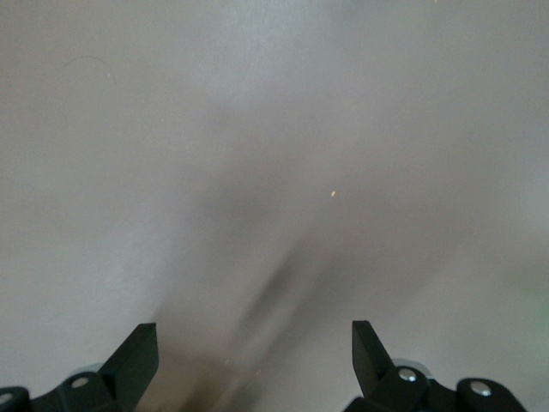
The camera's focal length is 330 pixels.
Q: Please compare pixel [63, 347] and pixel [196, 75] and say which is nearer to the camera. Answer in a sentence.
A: Pixel [196, 75] is nearer.
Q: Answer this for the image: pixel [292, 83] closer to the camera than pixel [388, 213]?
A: yes
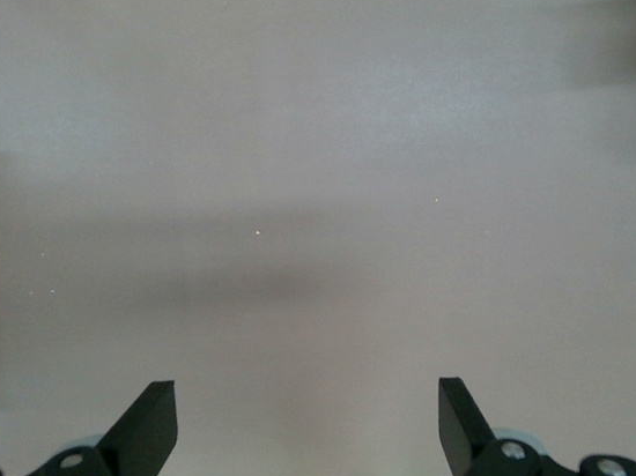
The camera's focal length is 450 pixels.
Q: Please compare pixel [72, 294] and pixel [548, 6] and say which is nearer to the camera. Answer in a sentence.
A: Pixel [548, 6] is nearer.
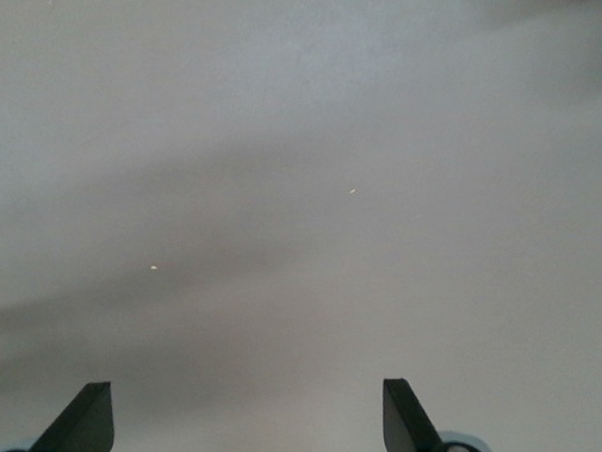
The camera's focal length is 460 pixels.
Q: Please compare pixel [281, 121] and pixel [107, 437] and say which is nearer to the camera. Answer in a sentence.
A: Pixel [107, 437] is nearer.
